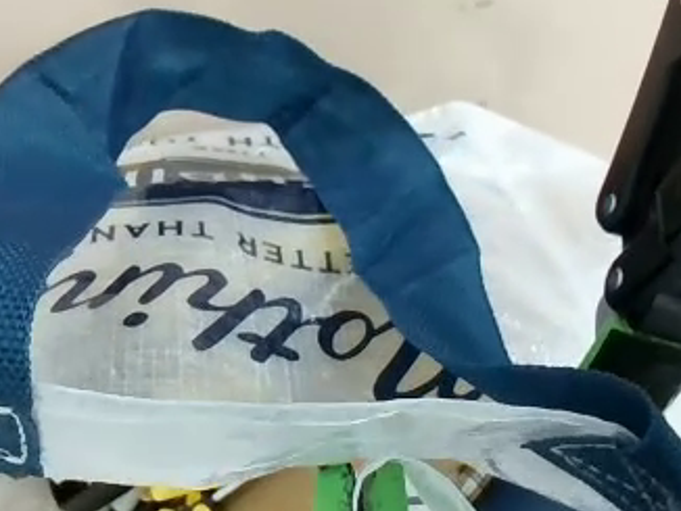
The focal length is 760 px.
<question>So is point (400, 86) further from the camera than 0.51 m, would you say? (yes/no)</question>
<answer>no</answer>
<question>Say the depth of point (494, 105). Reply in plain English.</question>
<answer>It's about 0.423 m away.</answer>
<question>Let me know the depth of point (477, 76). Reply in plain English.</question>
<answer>I'd estimate 0.421 m.</answer>
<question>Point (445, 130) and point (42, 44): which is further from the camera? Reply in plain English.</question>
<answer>Point (445, 130).</answer>
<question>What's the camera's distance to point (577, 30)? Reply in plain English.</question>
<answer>I'd estimate 0.453 m.</answer>
